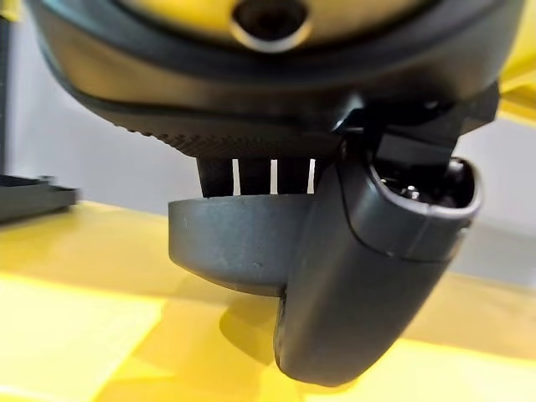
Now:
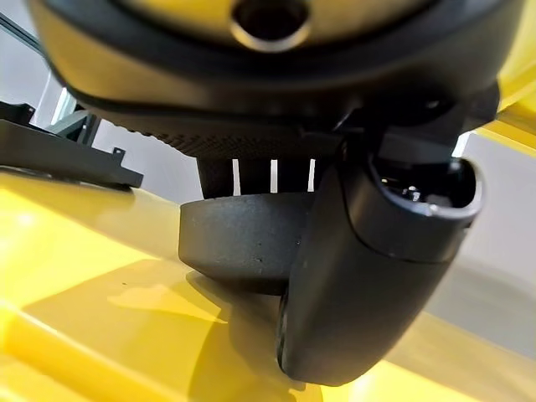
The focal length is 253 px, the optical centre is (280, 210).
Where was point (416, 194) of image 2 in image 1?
on the gripper
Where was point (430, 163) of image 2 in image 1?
on the gripper
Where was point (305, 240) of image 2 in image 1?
on the gripper
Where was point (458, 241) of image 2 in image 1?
on the gripper
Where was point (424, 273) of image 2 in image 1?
on the gripper
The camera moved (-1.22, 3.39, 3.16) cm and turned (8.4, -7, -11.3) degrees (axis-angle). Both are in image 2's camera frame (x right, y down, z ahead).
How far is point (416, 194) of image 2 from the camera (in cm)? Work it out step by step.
Match in image 1: it moves with the camera, so can't triangulate
Estimated depth ~ 6.6 cm
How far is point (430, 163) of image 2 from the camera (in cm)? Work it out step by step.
Match in image 1: it moves with the camera, so can't triangulate
Estimated depth ~ 7.0 cm
